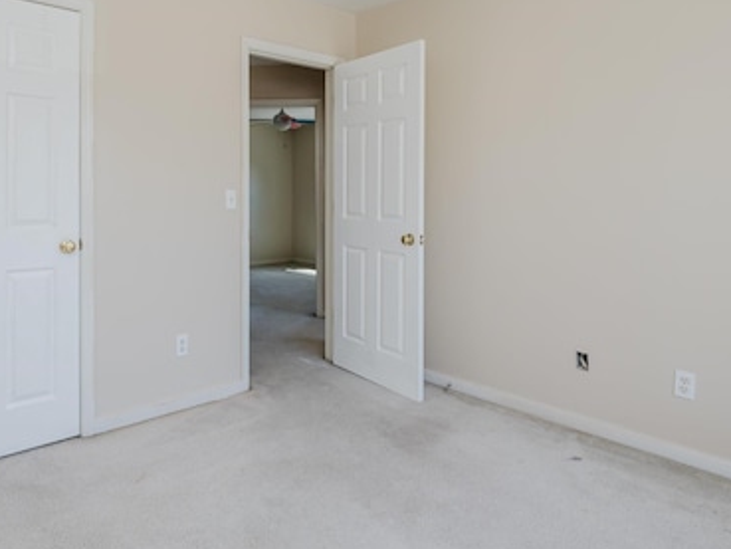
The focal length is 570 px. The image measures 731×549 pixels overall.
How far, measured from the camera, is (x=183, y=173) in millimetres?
2984

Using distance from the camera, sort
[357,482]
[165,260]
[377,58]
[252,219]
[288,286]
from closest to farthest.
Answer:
[357,482] < [165,260] < [377,58] < [288,286] < [252,219]

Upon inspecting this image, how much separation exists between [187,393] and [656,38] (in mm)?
2886

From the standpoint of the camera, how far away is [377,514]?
2.19 m

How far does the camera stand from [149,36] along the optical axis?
109 inches

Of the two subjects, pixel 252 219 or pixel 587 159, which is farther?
pixel 252 219

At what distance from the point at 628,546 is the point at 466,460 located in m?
0.71

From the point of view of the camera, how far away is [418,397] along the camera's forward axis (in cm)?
341

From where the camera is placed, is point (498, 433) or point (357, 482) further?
point (498, 433)

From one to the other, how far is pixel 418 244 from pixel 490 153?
2.22ft

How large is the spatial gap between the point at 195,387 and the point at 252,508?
116 cm

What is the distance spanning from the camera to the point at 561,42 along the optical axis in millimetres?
3098

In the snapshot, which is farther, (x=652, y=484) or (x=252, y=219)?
(x=252, y=219)

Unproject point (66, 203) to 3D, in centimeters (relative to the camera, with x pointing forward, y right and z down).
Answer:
(249, -143, -34)

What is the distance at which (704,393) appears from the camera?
9.25 feet

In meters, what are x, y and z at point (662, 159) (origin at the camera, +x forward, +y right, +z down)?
(2.84, 1.30, -0.53)

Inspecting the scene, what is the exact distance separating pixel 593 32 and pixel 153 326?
8.75 ft

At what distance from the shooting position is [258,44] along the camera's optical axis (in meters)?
3.31

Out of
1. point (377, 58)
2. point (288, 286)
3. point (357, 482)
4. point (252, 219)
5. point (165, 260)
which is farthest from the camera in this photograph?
point (252, 219)

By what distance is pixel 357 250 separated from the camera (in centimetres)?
374

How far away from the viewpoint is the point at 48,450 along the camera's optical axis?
8.06 feet

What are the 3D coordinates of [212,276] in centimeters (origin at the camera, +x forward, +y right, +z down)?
(320, -90, 1)

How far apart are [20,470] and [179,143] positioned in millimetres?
1778
